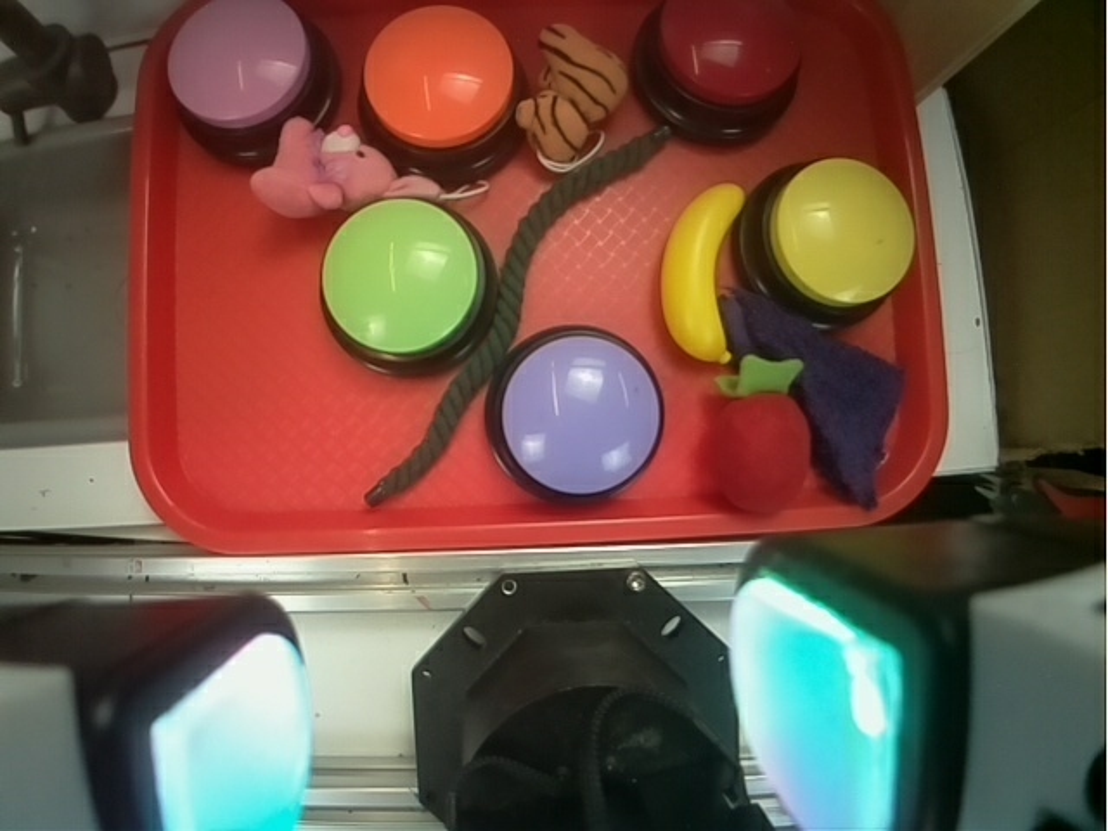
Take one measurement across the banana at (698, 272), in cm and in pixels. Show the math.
Physical size ≈ 8.4 cm
Opposite edges: (689, 355), (707, 190)
Size in pixels = sqrt((707 - 689)^2 + (355 - 190)^2) = 166 px
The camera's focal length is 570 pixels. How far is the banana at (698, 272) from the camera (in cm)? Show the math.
Distance = focal length * physical size / size in pixels = 570 * 8.4 / 166 = 28.8 cm
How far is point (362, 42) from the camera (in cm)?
29.0
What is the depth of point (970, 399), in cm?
29.9
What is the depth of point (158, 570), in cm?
29.3
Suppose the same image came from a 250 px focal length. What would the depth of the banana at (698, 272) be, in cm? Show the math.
Distance = focal length * physical size / size in pixels = 250 * 8.4 / 166 = 12.7 cm
